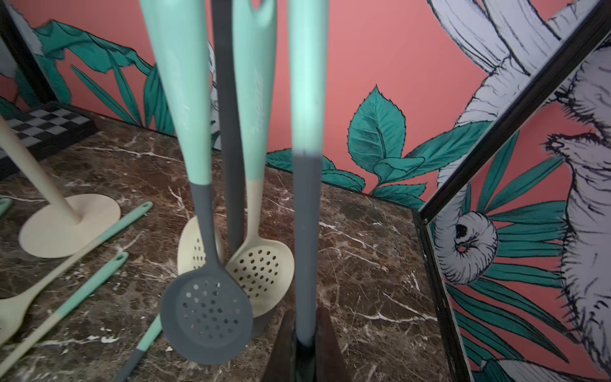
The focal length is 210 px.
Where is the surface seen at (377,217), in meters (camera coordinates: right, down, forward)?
(0.209, 0.055, 0.598)

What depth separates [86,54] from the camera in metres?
0.558

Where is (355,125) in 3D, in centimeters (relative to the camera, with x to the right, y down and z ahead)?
(14.0, -17.4, 56.6)

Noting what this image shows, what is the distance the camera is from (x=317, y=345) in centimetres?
7.1

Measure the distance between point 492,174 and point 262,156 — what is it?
0.599 m

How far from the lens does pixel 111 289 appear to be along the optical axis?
1.154 feet

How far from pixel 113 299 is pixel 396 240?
0.591 metres

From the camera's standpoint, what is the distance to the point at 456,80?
1.524 ft

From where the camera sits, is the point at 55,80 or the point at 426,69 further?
the point at 55,80

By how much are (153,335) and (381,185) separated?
2.051ft

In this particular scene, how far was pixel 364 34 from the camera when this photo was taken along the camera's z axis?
1.465 ft

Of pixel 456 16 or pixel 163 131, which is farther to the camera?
pixel 163 131

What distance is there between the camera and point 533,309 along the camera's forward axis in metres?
0.356

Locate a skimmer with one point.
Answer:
(305, 199)

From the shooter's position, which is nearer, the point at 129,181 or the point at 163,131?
the point at 129,181

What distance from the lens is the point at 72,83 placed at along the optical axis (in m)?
0.614

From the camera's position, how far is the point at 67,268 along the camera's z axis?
1.149 ft

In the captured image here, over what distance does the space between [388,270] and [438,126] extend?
353 millimetres
